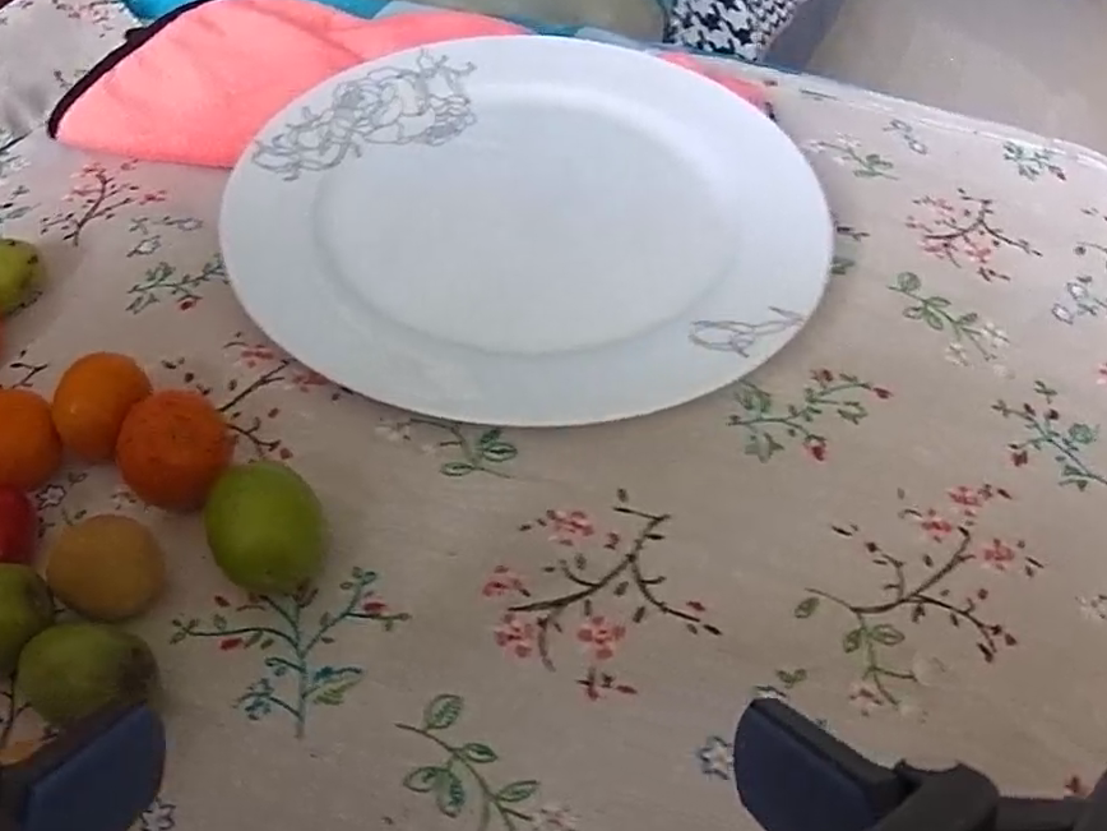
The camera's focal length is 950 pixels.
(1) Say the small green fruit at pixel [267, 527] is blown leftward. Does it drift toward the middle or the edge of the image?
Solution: The edge.
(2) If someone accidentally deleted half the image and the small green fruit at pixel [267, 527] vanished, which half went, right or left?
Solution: Left.
